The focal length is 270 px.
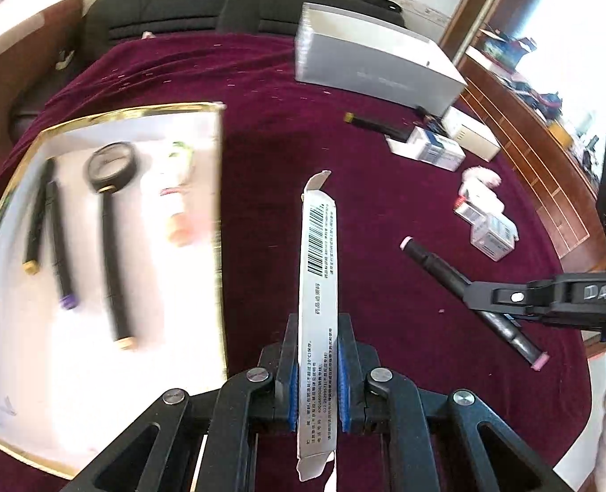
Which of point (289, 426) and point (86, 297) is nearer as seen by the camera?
point (289, 426)

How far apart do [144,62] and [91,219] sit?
36.2 centimetres

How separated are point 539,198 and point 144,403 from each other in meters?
1.177

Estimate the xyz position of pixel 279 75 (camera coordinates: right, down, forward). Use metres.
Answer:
(-0.042, -0.280, 0.383)

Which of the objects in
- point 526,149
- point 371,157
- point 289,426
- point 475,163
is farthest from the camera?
point 526,149

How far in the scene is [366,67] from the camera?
1.151 feet

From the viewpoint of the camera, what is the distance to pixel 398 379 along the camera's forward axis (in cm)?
7.2

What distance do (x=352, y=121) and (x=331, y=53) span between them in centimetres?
11.9

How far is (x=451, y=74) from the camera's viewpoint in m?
0.387

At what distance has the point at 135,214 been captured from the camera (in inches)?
7.98

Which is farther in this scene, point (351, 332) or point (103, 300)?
point (103, 300)

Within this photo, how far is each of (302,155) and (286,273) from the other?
14.3cm

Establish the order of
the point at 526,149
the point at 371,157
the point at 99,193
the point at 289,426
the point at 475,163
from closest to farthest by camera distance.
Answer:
the point at 289,426 → the point at 99,193 → the point at 371,157 → the point at 475,163 → the point at 526,149

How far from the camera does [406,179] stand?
30.8 cm

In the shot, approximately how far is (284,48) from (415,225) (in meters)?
0.450

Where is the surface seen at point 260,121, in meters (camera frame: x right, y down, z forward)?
(-0.052, -0.151, 0.304)

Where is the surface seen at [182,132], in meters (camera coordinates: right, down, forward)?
(-0.130, -0.122, 0.255)

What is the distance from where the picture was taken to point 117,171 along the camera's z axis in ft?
0.660

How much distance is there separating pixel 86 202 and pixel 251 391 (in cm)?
24.3

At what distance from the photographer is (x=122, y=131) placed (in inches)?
9.09

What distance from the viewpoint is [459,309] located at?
22.6cm

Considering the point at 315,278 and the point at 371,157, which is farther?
the point at 371,157

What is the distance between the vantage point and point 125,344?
0.464 ft
